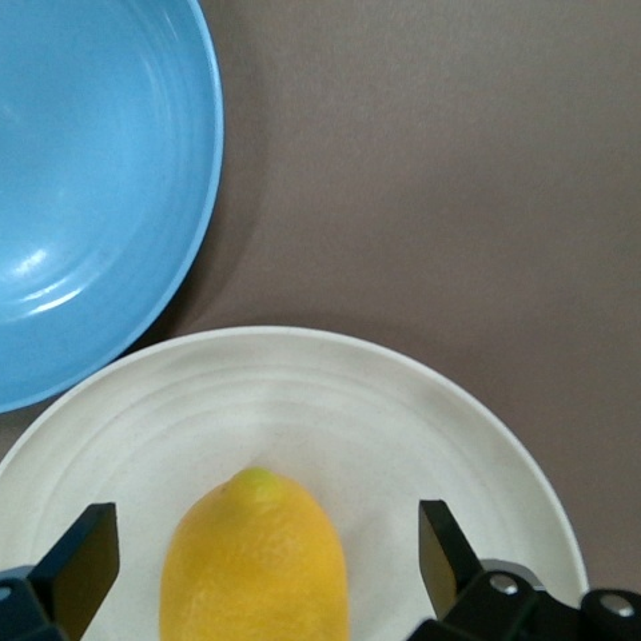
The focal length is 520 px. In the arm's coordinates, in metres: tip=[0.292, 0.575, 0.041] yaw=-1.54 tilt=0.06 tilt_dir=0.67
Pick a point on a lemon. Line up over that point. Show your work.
Lemon: pixel (255, 566)
Where the gripper would land: (268, 510)
Gap right in the image: about -0.002 m
Gap up in the image: about -0.007 m
Image right, in the arm's axes = (cos(yaw), sin(yaw)) = (cos(-1.54), sin(-1.54)) = (0.031, -1.000)
Image up, in the arm's axes = (-sin(yaw), cos(yaw)) = (1.000, 0.031)
Move = gap right * image right + gap up * image up = -0.002 * (0.031, -1.000) + (-0.007) * (1.000, 0.031) = (-0.007, 0.002) m
Goal = tip + move = (0.292, 0.575) + (-0.007, 0.002) = (0.285, 0.577) m
Length of the move = sqrt((-0.007)^2 + 0.002^2) = 0.007 m
Lined up to begin with (within 0.02 m)? 0.007 < 0.02, so yes
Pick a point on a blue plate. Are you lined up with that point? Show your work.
Blue plate: pixel (48, 132)
Where the gripper would land: (268, 510)
Gap right in the image: about -0.082 m
Gap up in the image: about 0.130 m
Image right, in the arm's axes = (cos(yaw), sin(yaw)) = (cos(-1.54), sin(-1.54)) = (0.031, -1.000)
Image up, in the arm's axes = (-sin(yaw), cos(yaw)) = (1.000, 0.031)
Move = gap right * image right + gap up * image up = -0.082 * (0.031, -1.000) + 0.130 * (1.000, 0.031) = (0.127, 0.086) m
Goal = tip + move = (0.292, 0.575) + (0.127, 0.086) = (0.419, 0.661) m
Length of the move = sqrt(0.127^2 + 0.086^2) = 0.153 m
Lined up (within 0.02 m)? 0.153 >= 0.02, so no
